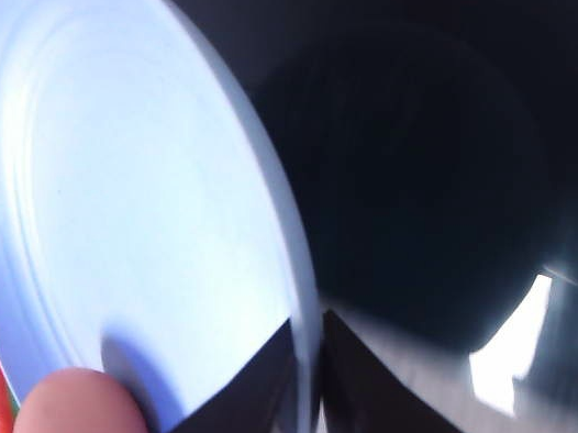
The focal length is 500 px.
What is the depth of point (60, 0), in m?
0.149
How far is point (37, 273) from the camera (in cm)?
21.9
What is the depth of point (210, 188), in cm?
14.3
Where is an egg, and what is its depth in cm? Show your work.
Position in the image: (78, 415)
Edge pixels: (16, 417), (139, 412)
Apparent span = √((139 − 16)² + (417 − 412)²) = 123 px
Real span ≈ 4.4 cm
Depth = focal length × real span ÷ apparent span = 500 × 4.4 ÷ 123 = 17.9 cm
